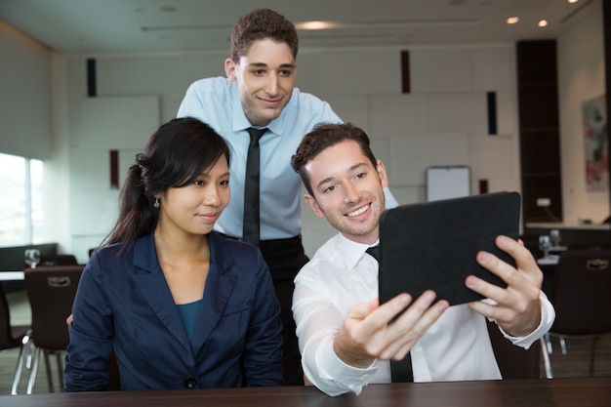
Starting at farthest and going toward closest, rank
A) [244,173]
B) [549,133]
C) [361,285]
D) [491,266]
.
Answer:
1. [549,133]
2. [244,173]
3. [361,285]
4. [491,266]

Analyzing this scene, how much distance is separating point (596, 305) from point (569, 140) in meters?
6.44

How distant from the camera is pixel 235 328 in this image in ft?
5.06

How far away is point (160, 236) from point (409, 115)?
8096 mm

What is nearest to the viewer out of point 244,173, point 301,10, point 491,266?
point 491,266

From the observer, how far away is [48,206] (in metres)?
9.50

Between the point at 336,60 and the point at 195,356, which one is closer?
the point at 195,356

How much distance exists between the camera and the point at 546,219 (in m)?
9.21

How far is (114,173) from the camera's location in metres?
9.30

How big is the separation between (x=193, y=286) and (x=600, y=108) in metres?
7.75

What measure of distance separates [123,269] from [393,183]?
7930 millimetres

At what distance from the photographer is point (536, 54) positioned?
9281 millimetres

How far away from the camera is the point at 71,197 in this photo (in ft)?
30.4

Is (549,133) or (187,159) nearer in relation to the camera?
(187,159)

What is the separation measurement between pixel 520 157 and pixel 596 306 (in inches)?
259

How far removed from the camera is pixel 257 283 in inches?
64.1

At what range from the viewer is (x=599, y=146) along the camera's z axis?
312 inches

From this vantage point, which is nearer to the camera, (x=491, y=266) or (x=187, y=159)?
(x=491, y=266)

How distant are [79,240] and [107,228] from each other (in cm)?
70

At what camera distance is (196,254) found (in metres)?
1.67

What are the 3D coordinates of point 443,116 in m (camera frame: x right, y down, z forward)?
(2.28, -1.43, 9.38)

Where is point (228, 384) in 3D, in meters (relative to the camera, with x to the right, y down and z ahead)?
(-0.21, 0.49, 1.56)

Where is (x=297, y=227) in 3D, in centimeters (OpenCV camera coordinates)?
(-3, 10, 232)
